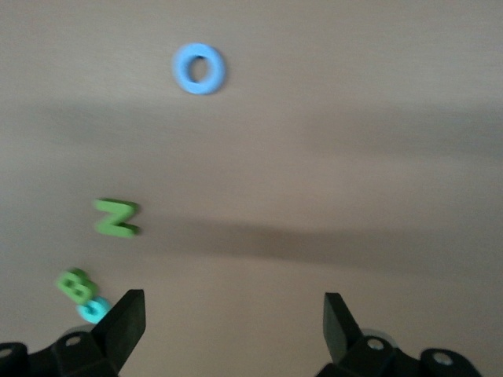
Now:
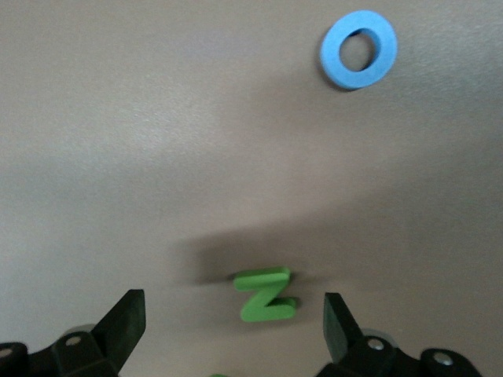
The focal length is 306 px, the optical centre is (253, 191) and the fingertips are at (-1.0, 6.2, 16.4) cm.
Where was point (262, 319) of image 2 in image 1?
[109, 234]
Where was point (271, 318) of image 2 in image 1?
[115, 234]
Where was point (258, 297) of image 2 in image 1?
[109, 218]
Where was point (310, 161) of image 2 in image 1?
[160, 133]
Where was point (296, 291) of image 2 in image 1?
[138, 221]
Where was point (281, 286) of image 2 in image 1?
[128, 215]
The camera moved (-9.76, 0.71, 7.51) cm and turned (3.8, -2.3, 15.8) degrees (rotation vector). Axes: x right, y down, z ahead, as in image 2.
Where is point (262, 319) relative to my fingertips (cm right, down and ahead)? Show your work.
In image 1: (109, 234)
Lens distortion: small
Corrected for the turn = (109, 234) rotated by (-3.8, 2.3, -15.8) degrees = (141, 290)
Disparity in x = 141 - 262 = -121 px
Pixels from centre = 141 - 253 = -112 px
Depth = (focal length * move right - pixels from centre * move ahead) / disparity = (306 * (-9.76) - (-112) * 7.51) / (-121) = (-2986.56 - (-841.12)) / (-121) = -2145.44 / (-121) = 17.7 cm
Right of the camera = (x - centre x) * depth / focal length = (262 - 253) * 17.7 / 306 = 0.5 cm
Down from the camera = (y - centre y) * depth / focal length = (319 - 191) * 17.7 / 306 = 7.4 cm
From the fingertips = (right, down, depth) - fingertips = (0.5, 7.4, 17.7) - (-1.0, 6.2, 16.4) = (1.5, 1.2, 1.3) cm
Between the fingers? maybe
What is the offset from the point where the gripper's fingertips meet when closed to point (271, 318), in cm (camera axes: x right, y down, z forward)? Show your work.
In image 1: (115, 234)
Lens distortion: small
Corrected for the turn = (115, 234) rotated by (-3.8, 2.3, -15.8) degrees = (147, 288)
Disparity in x = 147 - 271 = -124 px
Pixels from centre = 147 - 253 = -106 px
Depth = (focal length * move right - pixels from centre * move ahead) / disparity = (306 * (-9.76) - (-106) * 7.51) / (-124) = (-2986.56 - (-796.06)) / (-124) = -2190.5 / (-124) = 17.7 cm
Right of the camera = (x - centre x) * depth / focal length = (271 - 253) * 17.7 / 306 = 1.0 cm
Down from the camera = (y - centre y) * depth / focal length = (318 - 191) * 17.7 / 306 = 7.3 cm
From the fingertips = (right, down, depth) - fingertips = (1.0, 7.3, 17.7) - (-1.0, 6.2, 16.4) = (2.0, 1.1, 1.3) cm
Between the fingers? maybe
